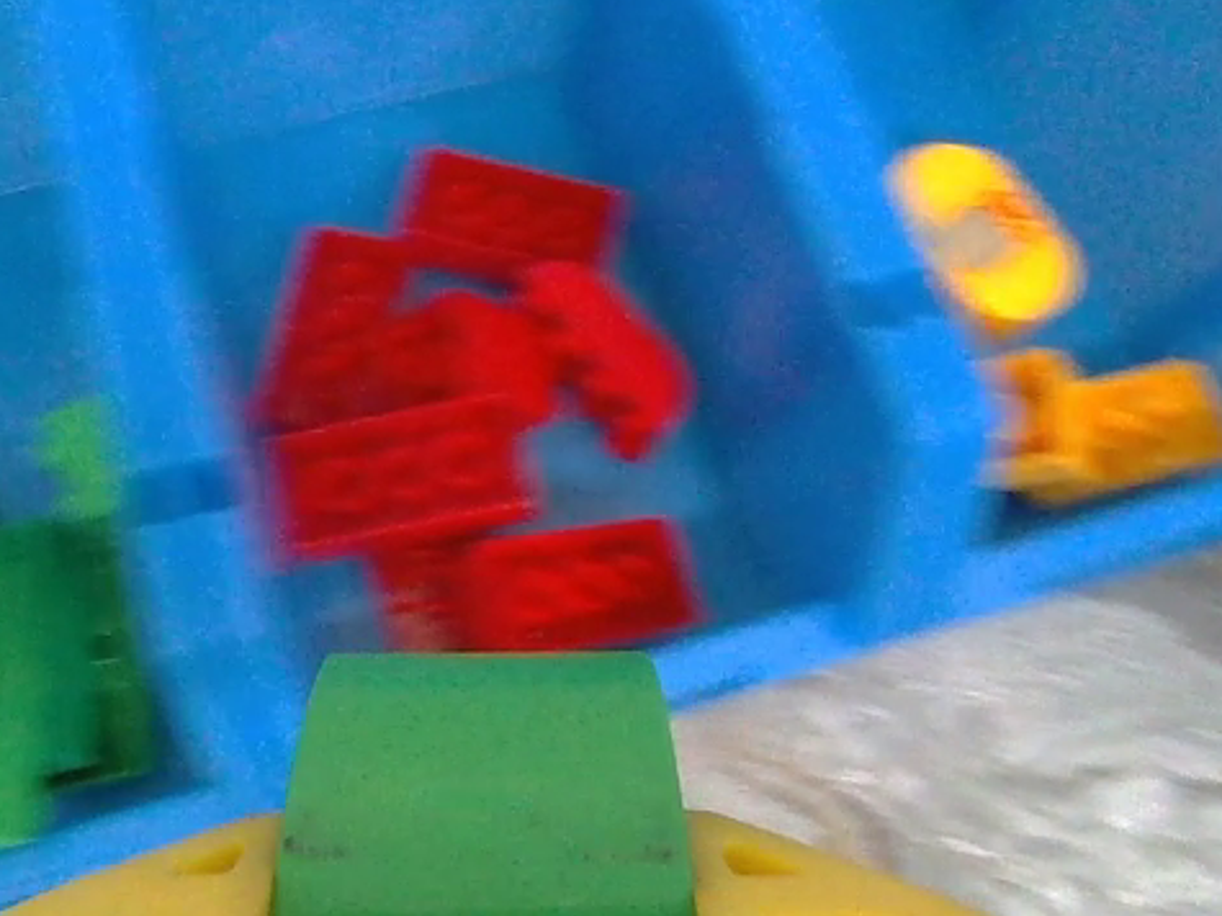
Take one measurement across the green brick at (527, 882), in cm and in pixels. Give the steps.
Real size ≈ 3.0 cm
Edge pixels: (276, 882), (690, 882)
Size in the image = 690 - 276 = 414 px
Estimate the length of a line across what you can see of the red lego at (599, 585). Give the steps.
Real size ≈ 6.3 cm
Edge pixels: (465, 603), (684, 575)
Size in the image = √((684 - 465)² + (603 - 575)²) = 221 px
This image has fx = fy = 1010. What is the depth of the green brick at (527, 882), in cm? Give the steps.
Distance from the camera = focal length × real size / size in the image = 1010 × 3.0 / 414 = 7.3 cm
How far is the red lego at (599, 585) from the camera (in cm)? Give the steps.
Distance from the camera = focal length × real size / size in the image = 1010 × 6.3 / 221 = 28.8 cm
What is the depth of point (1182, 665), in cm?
30.5
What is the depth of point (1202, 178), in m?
0.291
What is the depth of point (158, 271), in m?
0.209
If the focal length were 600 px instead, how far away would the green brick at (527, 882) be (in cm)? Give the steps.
Distance from the camera = focal length × real size / size in the image = 600 × 3.0 / 414 = 4.3 cm
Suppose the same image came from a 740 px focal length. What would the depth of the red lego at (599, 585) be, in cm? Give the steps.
Distance from the camera = focal length × real size / size in the image = 740 × 6.3 / 221 = 21.1 cm
